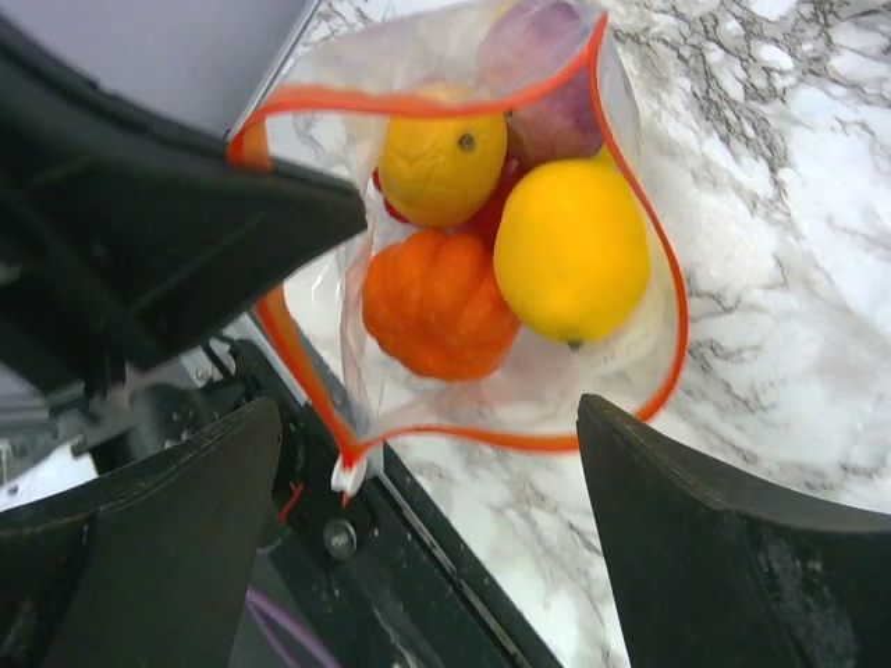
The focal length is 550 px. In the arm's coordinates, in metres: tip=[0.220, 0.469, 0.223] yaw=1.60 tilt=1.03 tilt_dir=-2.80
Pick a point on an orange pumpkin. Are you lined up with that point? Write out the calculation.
Orange pumpkin: pixel (437, 313)
Spot straight below the gripper: (599, 392)
Offset right in the picture ~ -0.047 m
Offset up in the picture ~ 0.039 m
Picture right, in the arm's axes = (cos(yaw), sin(yaw)) = (cos(1.60), sin(1.60)) = (-0.029, 1.000)
Picture up, in the arm's axes = (-sin(yaw), cos(yaw)) = (-1.000, -0.029)
Move = offset right * picture right + offset up * picture up = -0.047 * (-0.029, 1.000) + 0.039 * (-1.000, -0.029) = (-0.038, -0.048) m
Goal = tip + move = (0.220, 0.469) + (-0.038, -0.048) = (0.182, 0.421) m
Length of the move = sqrt((-0.038)**2 + (-0.048)**2) = 0.061 m
Lined up (within 0.02 m)? 0.061 >= 0.02, so no
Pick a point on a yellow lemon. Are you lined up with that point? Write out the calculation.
Yellow lemon: pixel (571, 244)
Spot straight below the gripper: (599, 392)
Offset right in the picture ~ 0.019 m, after correcting for the viewing angle (in raw pixels, the point is left of the landing spot)
Offset up in the picture ~ 0.062 m
Picture right, in the arm's axes = (cos(yaw), sin(yaw)) = (cos(1.60), sin(1.60)) = (-0.029, 1.000)
Picture up, in the arm's axes = (-sin(yaw), cos(yaw)) = (-1.000, -0.029)
Move = offset right * picture right + offset up * picture up = 0.019 * (-0.029, 1.000) + 0.062 * (-1.000, -0.029) = (-0.063, 0.017) m
Goal = tip + move = (0.220, 0.469) + (-0.063, 0.017) = (0.157, 0.486) m
Length of the move = sqrt((-0.063)**2 + 0.017**2) = 0.065 m
Lined up (within 0.02 m)? 0.065 >= 0.02, so no
